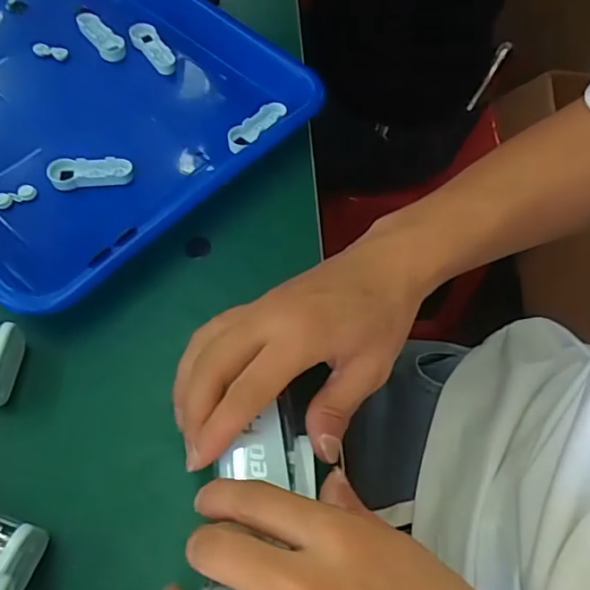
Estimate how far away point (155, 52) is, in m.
0.391
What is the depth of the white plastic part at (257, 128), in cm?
36.5
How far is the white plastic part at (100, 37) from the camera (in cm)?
40.3
